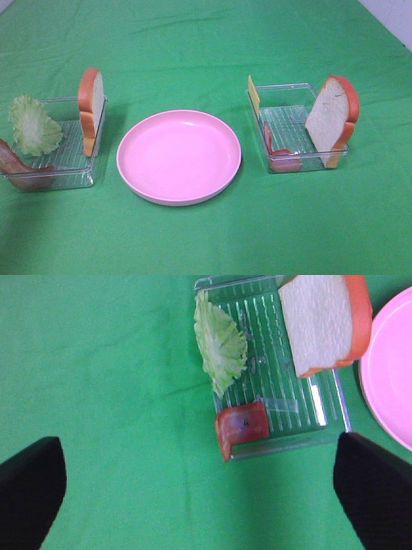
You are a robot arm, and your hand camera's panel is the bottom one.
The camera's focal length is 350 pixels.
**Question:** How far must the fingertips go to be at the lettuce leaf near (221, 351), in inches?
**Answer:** 11.5 inches

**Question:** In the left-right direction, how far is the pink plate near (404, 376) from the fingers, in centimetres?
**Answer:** Right by 24.2 centimetres

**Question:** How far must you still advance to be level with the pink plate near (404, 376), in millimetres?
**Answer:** 271 millimetres

